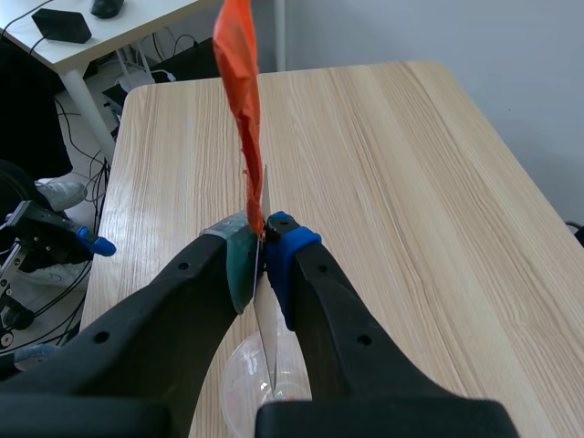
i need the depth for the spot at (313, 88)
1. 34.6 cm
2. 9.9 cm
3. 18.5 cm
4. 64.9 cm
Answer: 4. 64.9 cm
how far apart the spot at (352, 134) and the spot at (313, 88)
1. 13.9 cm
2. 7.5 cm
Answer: 1. 13.9 cm
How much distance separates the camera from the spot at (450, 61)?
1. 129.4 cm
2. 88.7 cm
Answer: 2. 88.7 cm
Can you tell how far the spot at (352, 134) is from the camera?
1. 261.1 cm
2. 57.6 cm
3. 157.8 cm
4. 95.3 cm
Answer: 2. 57.6 cm
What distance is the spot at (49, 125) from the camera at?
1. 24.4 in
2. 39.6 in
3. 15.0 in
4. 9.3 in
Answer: 2. 39.6 in
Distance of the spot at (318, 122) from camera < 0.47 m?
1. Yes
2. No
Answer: 2. No
